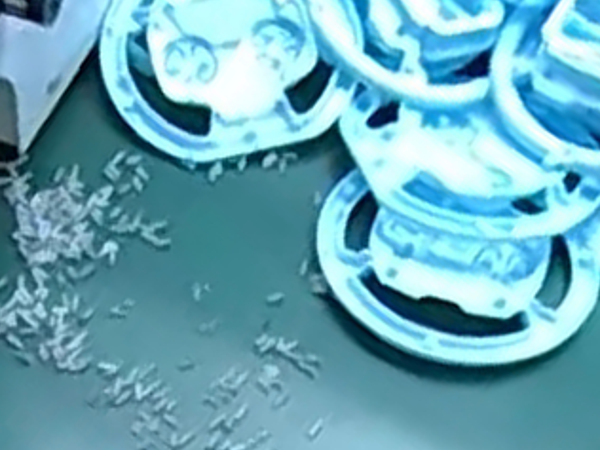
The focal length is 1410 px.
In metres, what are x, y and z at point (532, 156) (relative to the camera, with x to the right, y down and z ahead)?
(0.091, -0.027, 0.562)

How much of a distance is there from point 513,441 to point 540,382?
0.028 m

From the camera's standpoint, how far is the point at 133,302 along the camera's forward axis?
52.2 centimetres

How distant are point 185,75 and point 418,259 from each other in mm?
128

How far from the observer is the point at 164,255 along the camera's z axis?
53.9 cm

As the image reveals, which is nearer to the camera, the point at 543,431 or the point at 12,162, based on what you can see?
the point at 543,431

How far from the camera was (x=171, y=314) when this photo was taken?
0.521 m

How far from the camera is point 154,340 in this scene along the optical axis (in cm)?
51.3

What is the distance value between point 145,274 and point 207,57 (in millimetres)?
108

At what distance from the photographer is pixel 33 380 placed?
0.498m

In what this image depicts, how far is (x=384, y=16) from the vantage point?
0.584 m

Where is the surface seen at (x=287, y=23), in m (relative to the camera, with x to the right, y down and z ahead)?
(-0.005, -0.085, 0.598)

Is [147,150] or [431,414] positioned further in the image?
[147,150]

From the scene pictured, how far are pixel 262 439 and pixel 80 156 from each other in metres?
0.144

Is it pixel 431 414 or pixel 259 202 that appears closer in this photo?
pixel 431 414

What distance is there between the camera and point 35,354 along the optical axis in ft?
1.653

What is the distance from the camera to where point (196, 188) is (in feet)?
1.843

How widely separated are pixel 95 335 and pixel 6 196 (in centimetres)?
7.6

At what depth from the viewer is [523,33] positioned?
0.595 meters

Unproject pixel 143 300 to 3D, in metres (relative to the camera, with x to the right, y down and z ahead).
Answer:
(-0.059, 0.028, 0.524)

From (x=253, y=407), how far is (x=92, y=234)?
9.8 centimetres
